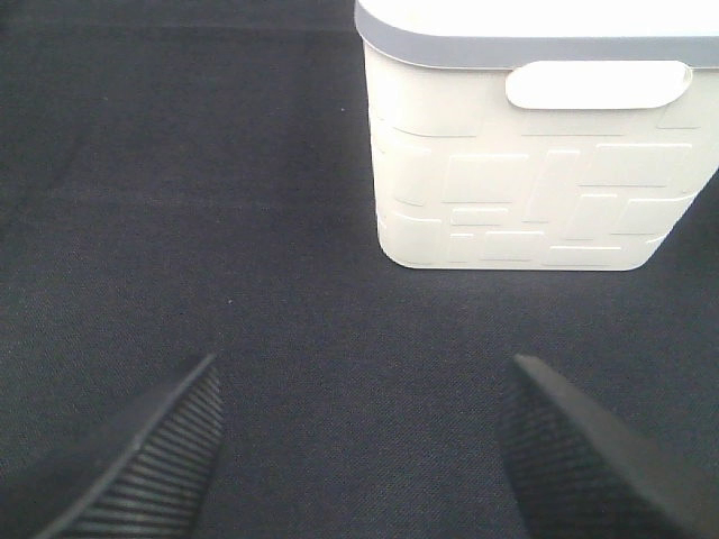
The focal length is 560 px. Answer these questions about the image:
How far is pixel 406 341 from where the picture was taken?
409mm

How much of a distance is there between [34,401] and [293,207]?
0.240m

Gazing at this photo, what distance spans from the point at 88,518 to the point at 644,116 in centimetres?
32.9

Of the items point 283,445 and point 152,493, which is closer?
point 152,493

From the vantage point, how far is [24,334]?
0.412 meters

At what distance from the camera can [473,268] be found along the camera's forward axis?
0.445m

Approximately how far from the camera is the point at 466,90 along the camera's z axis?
0.304m

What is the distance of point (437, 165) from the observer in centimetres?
35.1

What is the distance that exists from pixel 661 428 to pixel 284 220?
31.7cm

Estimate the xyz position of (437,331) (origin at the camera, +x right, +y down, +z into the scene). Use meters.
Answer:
(0.057, 0.060, 0.414)

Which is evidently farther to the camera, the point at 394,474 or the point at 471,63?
the point at 394,474

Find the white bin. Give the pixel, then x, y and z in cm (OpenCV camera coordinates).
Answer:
(528, 147), at (10.1, -6.1, 33.6)

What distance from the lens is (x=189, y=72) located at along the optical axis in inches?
24.25

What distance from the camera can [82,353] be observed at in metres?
0.403

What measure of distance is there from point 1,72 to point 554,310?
613mm

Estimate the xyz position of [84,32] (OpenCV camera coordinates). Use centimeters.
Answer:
(-32.2, -25.6, 66.5)

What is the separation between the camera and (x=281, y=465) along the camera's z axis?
1.162 ft

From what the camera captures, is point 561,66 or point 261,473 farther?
point 261,473
